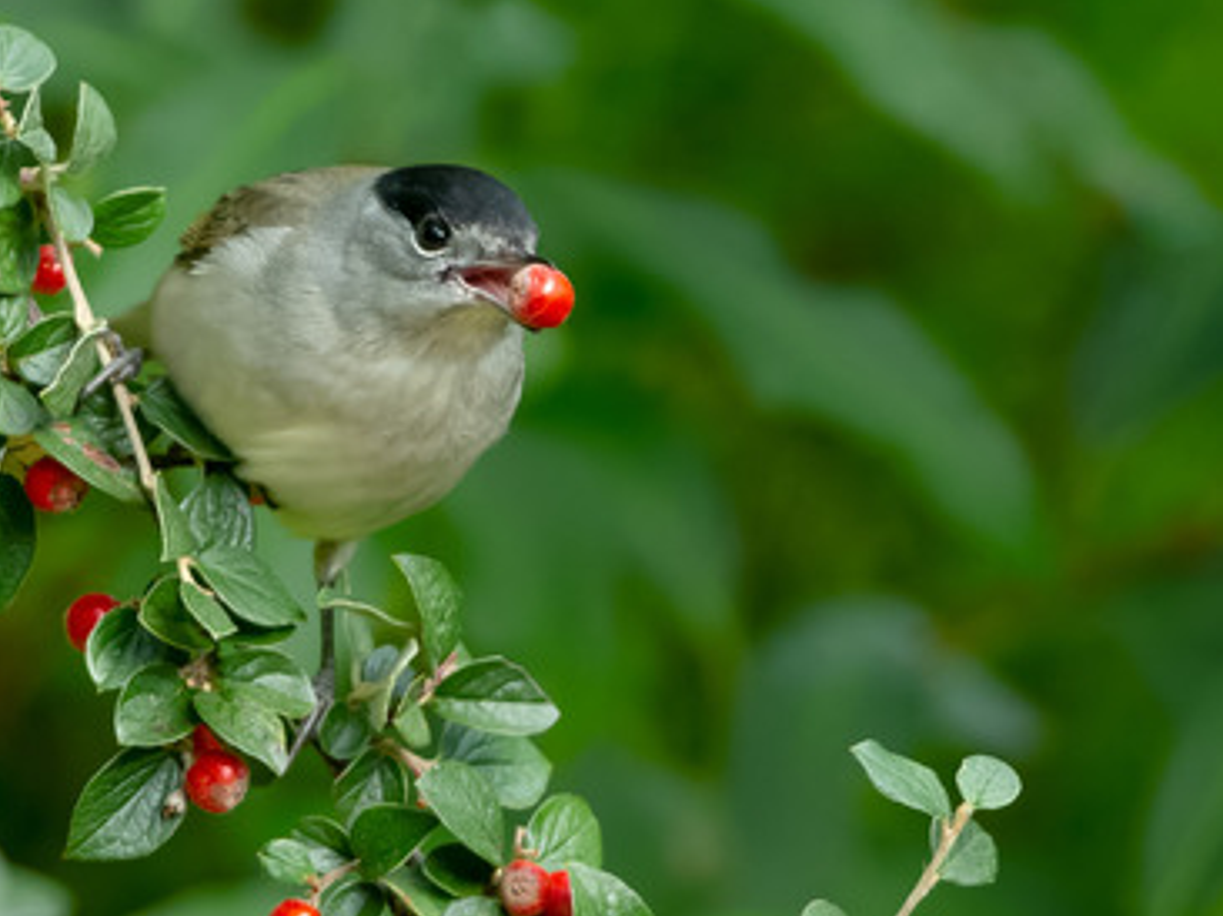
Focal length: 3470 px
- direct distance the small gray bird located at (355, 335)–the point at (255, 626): 11.1 cm
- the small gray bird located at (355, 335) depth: 71.1 cm
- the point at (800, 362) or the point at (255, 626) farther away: the point at (800, 362)
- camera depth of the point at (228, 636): 60.7 cm
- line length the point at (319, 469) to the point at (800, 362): 39.9 cm
